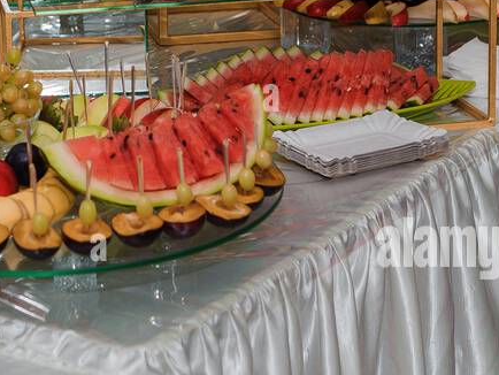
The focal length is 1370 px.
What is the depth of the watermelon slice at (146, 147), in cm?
162.1
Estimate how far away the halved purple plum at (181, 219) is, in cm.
155.4
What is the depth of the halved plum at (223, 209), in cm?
157.4
